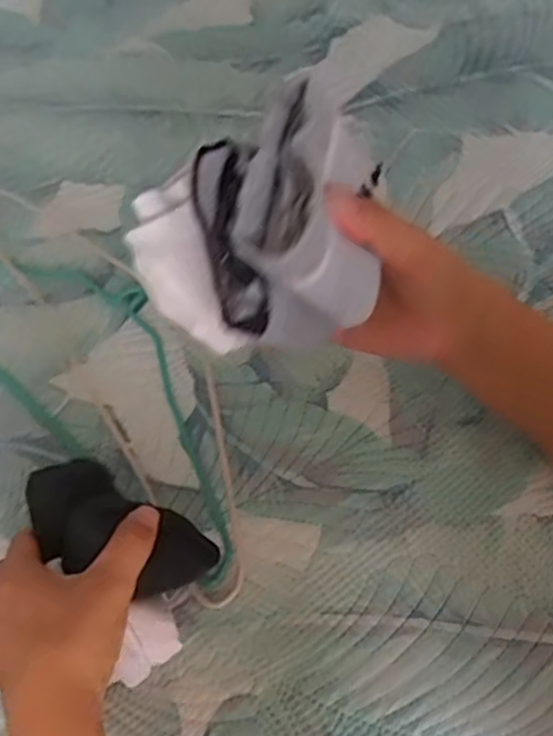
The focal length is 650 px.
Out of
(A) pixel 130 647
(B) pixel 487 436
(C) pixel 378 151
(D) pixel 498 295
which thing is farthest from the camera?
(C) pixel 378 151

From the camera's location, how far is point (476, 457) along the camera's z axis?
0.41m

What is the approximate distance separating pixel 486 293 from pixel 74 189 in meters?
0.38

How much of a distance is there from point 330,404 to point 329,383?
0.67 inches

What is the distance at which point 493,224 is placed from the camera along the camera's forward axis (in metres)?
0.51

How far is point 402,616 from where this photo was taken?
35.8cm

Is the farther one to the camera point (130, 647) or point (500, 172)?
point (500, 172)

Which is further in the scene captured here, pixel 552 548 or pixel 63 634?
pixel 552 548

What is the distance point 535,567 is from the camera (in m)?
0.37

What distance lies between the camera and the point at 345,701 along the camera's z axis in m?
0.33

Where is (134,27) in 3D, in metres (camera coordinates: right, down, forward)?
(-0.129, -0.307, 0.691)

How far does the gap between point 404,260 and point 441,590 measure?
7.51 inches

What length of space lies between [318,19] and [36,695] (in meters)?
0.65

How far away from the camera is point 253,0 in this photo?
0.72m

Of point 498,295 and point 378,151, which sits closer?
point 498,295

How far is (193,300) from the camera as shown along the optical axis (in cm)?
31.8

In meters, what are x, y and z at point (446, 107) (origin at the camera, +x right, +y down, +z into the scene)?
(0.143, -0.209, 0.585)

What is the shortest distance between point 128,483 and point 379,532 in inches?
6.61

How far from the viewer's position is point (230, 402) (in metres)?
0.45

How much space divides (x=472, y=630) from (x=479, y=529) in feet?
0.21

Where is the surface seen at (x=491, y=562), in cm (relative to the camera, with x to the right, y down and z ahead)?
(13.2, 12.0, 37.5)

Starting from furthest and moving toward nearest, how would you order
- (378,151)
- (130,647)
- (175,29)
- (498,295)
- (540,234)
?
(175,29)
(378,151)
(540,234)
(498,295)
(130,647)

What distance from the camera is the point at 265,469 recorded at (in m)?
0.42
